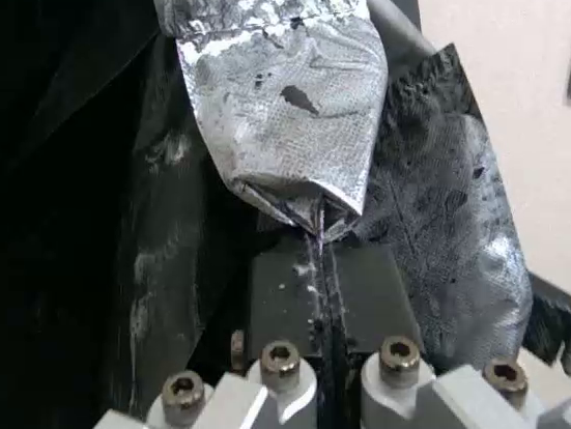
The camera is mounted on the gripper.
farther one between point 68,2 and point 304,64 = Point 68,2.
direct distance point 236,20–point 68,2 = 13.4 cm.
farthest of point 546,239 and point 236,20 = Point 546,239.
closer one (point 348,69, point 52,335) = Point 348,69.
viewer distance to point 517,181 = 56.9 cm.
